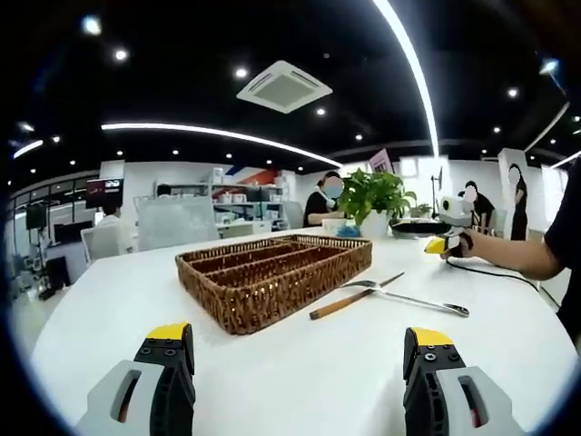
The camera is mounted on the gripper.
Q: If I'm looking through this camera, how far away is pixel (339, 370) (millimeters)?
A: about 117 mm
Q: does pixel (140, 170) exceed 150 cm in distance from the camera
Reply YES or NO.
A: YES
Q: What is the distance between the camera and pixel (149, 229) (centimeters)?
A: about 74.1 cm
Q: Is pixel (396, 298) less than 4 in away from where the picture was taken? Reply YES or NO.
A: NO
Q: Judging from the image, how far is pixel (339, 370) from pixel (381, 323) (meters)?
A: about 0.085 m
